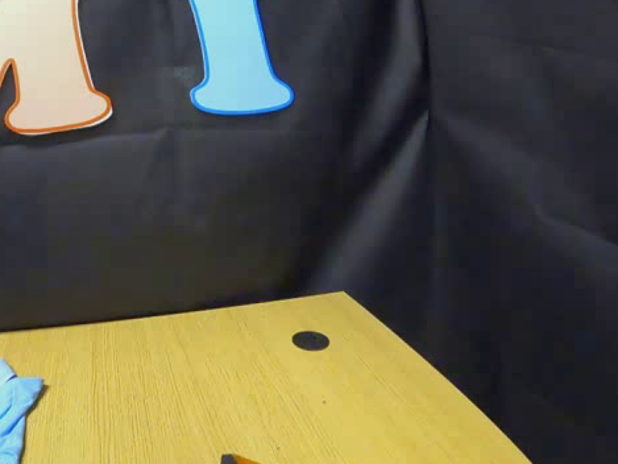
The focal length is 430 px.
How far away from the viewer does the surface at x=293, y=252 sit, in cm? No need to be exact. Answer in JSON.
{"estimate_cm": 73}
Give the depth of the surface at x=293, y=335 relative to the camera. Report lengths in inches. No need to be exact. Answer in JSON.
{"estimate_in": 23}
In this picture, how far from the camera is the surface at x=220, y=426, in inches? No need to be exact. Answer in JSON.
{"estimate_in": 15}
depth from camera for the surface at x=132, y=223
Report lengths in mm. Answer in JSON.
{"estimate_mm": 564}
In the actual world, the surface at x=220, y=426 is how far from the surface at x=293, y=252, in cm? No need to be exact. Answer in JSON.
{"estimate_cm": 39}
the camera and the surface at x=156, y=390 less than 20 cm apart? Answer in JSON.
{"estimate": false}
